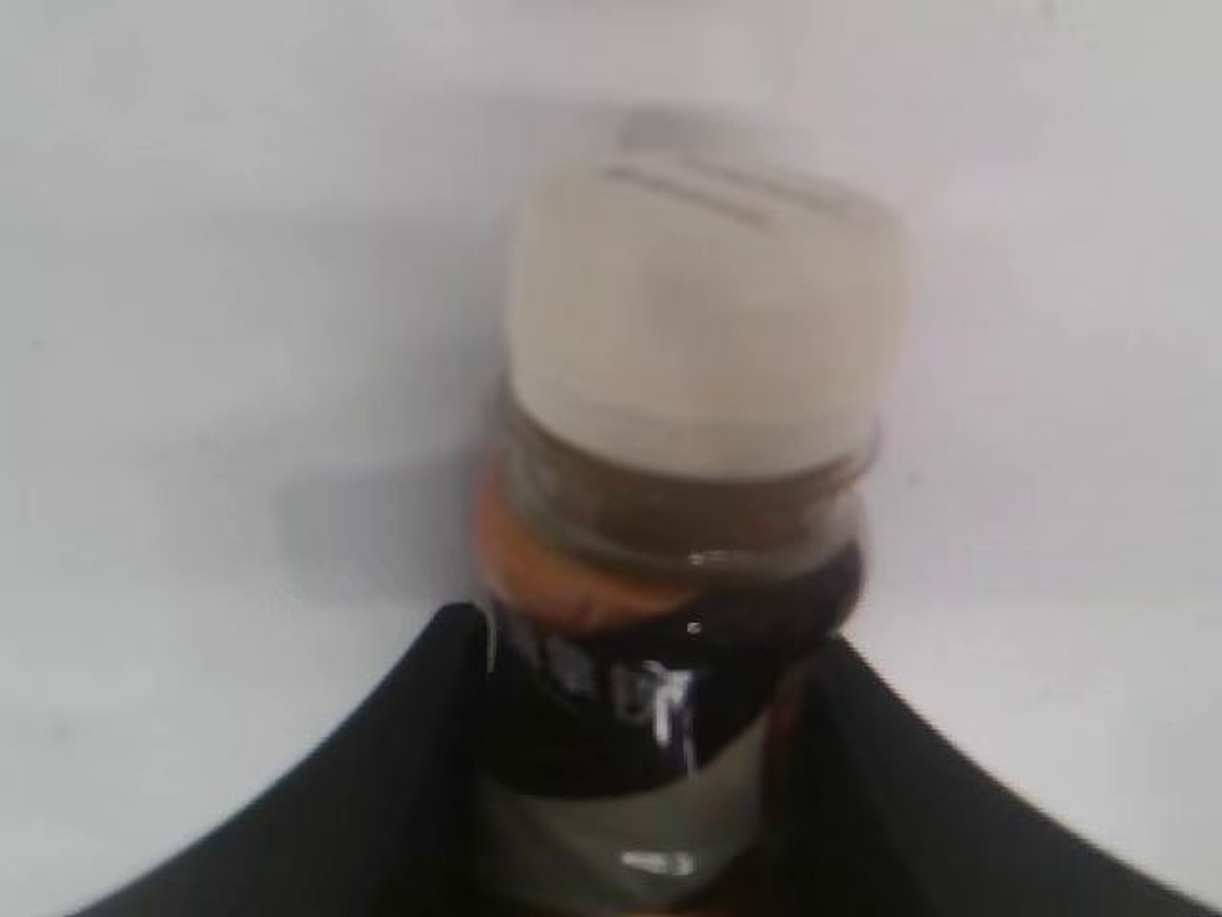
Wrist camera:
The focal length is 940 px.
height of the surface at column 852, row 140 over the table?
Its height is 0.000m.

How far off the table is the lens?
It's 0.098m up.

